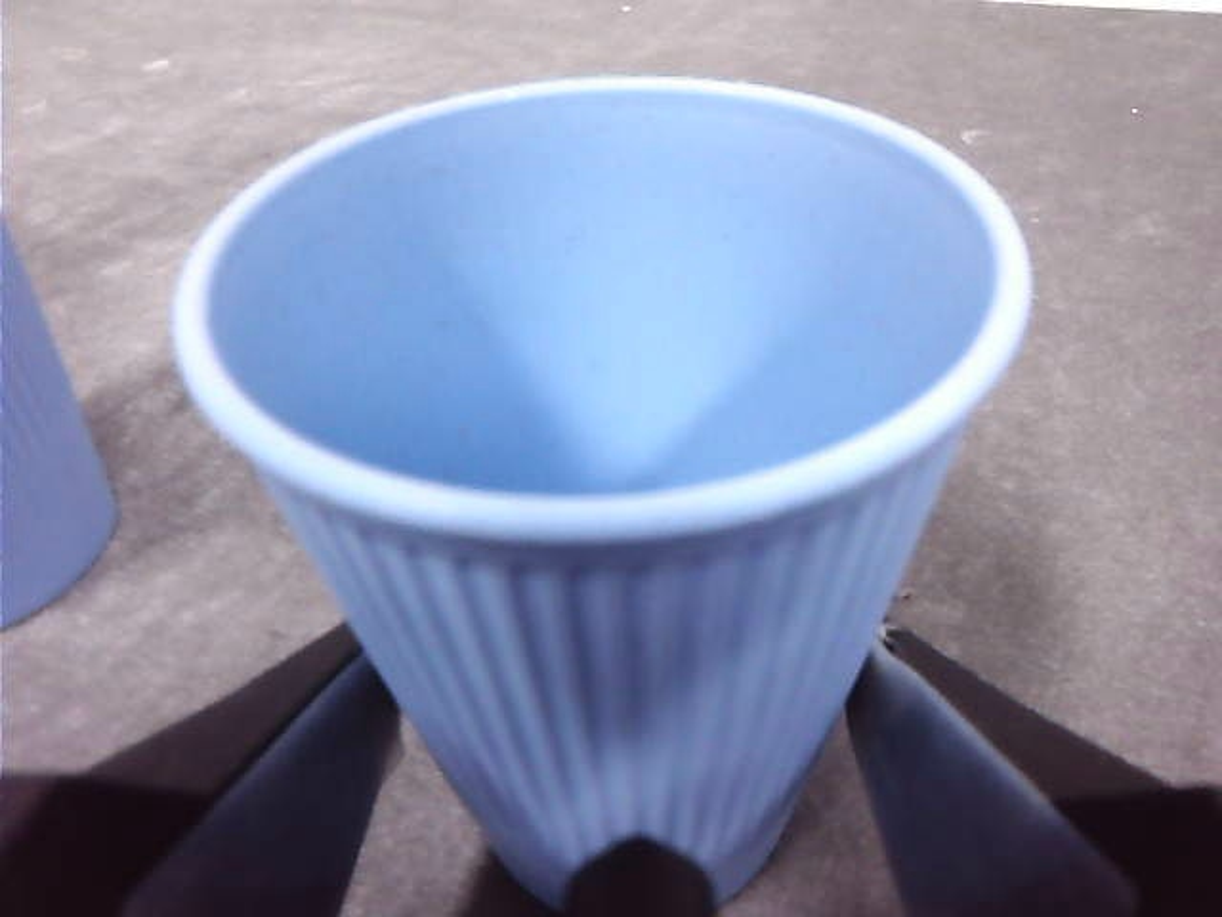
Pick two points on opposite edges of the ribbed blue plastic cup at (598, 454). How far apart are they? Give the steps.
Real span ~ 7.8 cm
Edge pixels: (187, 258), (892, 594)
Apparent span = sqrt((892 - 187)**2 + (594 - 258)**2) = 781 px
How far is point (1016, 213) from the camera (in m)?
0.30
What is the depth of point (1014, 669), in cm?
16.6
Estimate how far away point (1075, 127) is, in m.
0.35
